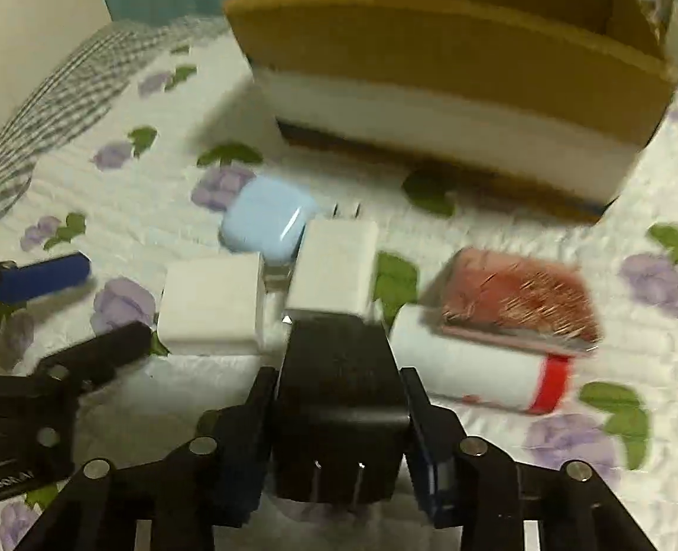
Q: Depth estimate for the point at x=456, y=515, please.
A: It's 6.6 cm away.
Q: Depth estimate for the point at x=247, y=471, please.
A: It's 7.2 cm away.
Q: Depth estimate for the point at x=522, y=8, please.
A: It's 20.9 cm away.
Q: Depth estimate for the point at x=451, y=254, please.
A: It's 18.3 cm away.
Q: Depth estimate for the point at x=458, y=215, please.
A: It's 19.4 cm away.
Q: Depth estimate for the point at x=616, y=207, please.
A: It's 17.0 cm away.
